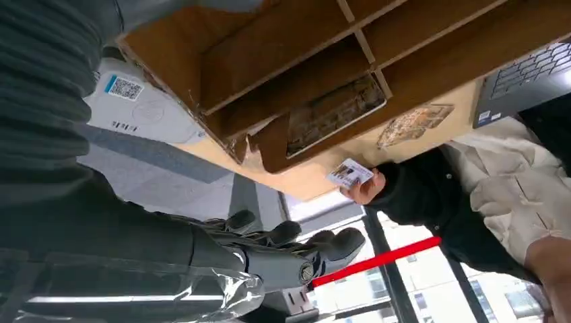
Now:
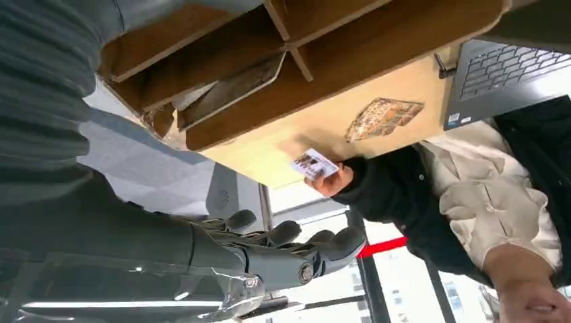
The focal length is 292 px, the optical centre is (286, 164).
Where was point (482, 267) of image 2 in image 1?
[524, 263]
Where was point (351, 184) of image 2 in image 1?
[384, 190]
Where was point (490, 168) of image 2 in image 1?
[520, 160]
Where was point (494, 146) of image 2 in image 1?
[522, 138]
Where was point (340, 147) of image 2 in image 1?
[370, 153]
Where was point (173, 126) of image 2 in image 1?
[247, 151]
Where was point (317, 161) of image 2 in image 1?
[353, 169]
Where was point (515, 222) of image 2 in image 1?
[554, 213]
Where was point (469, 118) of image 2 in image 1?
[499, 115]
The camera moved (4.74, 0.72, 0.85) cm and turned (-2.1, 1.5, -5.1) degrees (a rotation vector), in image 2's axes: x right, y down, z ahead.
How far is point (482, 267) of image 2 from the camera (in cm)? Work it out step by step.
Same point in image 1: (524, 263)
Lens distortion: small
Without the rotation = (524, 263) rotated by (2.1, -1.5, 5.1) degrees = (500, 269)
Shift in x = 500 - 482 = 18 px
Pixels from centre = 500 - 286 = 214 px
Depth = (focal length * move right - pixels from centre * move ahead) / shift = (292 * 4.74 - 214 * 0.85) / 18 = (1384.08 - 181.9) / 18 = 1202.18 / 18 = 66.8 cm
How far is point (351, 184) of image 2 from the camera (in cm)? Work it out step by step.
Same point in image 1: (384, 190)
Lens distortion: small
Without the rotation = (384, 190) rotated by (2.1, -1.5, 5.1) degrees = (373, 187)
Shift in x = 373 - 351 = 22 px
Pixels from centre = 373 - 286 = 87 px
Depth = (focal length * move right - pixels from centre * move ahead) / shift = (292 * 4.74 - 87 * 0.85) / 22 = (1384.08 - 73.95) / 22 = 1310.13 / 22 = 59.6 cm
